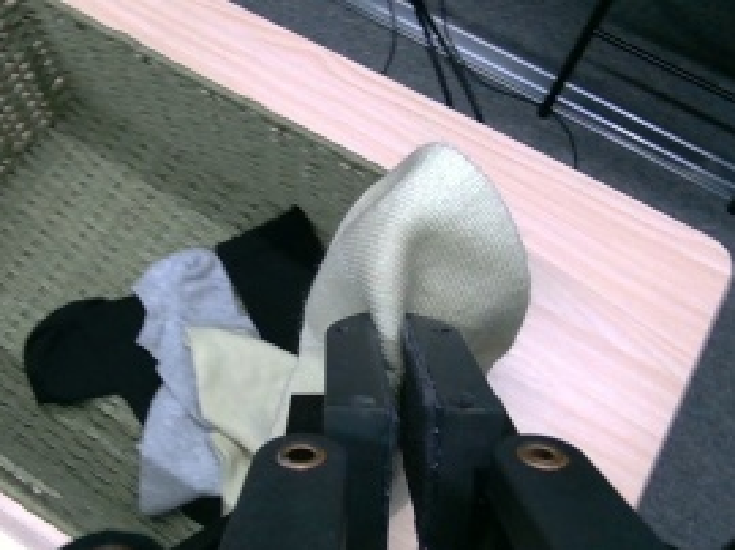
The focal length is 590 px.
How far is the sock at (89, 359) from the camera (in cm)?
42.9
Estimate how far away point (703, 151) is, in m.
1.204
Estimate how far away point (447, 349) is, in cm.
9.7
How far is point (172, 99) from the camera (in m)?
0.404
